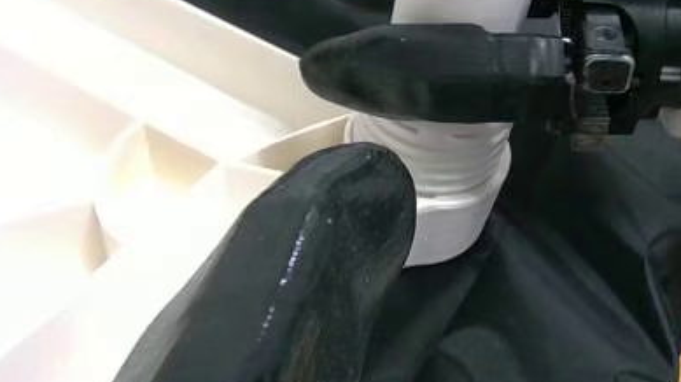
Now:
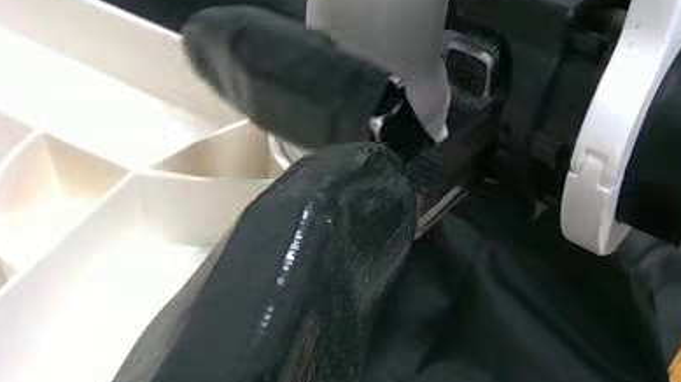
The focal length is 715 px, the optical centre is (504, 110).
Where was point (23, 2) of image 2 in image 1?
out of view
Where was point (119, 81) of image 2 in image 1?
[180, 65]
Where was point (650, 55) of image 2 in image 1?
moved
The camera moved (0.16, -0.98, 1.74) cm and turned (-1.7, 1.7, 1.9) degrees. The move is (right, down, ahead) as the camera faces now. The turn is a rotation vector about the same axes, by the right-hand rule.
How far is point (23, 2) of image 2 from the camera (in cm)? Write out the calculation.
In image 1: out of view, so can't triangulate
Depth by eye ≈ 22.3 cm
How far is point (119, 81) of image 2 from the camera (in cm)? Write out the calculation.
In image 1: (180, 65)
Lens distortion: small
Corrected for the turn = (180, 65) rotated by (1.7, -1.7, -1.9) degrees = (152, 54)
Shift in x = 152 − 119 = 33 px
Pixels from centre = 152 − 504 = -352 px
Depth = (focal length × move right − pixels from centre × move ahead) / shift = (715 × 0.16 − (-352) × 1.74) / 33 = (114.4 − (-612.48)) / 33 = 726.88 / 33 = 22.0 cm
